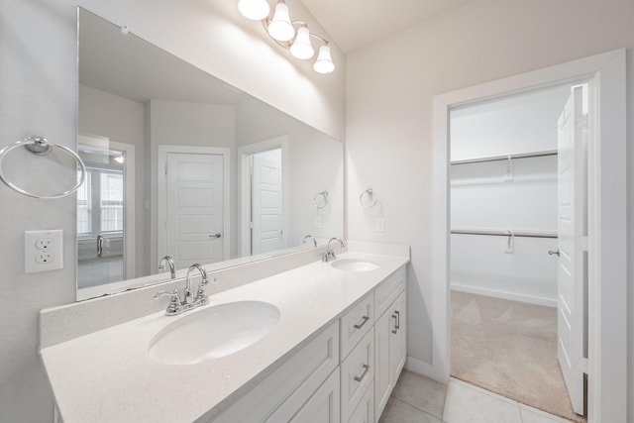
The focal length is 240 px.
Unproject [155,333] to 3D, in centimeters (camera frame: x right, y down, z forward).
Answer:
(-50, 38, 74)

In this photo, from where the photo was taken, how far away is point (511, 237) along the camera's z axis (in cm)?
302

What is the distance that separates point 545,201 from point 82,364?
402 centimetres

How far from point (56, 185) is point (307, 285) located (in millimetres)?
985

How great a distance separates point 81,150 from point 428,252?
191 centimetres

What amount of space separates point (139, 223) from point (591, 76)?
7.62 ft

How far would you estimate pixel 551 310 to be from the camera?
2752 mm

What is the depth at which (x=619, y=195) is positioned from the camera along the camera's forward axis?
1.20 m

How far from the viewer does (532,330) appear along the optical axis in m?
2.34

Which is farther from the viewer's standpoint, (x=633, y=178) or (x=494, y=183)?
(x=494, y=183)

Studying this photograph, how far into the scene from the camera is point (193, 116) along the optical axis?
110 centimetres

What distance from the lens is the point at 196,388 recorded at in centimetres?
51

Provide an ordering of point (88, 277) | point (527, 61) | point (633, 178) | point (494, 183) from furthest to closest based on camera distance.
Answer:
1. point (494, 183)
2. point (527, 61)
3. point (633, 178)
4. point (88, 277)

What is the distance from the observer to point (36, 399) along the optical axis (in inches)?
25.5

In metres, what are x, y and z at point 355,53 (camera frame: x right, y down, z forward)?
(0.33, -1.38, 2.10)

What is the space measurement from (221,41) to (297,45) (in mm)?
489

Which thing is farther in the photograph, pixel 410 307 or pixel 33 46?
pixel 410 307

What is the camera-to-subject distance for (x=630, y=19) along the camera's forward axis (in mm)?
1203

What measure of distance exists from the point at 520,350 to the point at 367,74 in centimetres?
266

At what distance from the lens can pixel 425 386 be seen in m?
1.64

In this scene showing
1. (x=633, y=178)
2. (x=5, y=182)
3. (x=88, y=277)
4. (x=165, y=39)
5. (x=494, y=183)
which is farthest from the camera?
(x=494, y=183)

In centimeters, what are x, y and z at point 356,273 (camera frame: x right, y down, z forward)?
(23, 37, 142)

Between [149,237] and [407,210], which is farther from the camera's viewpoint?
[407,210]
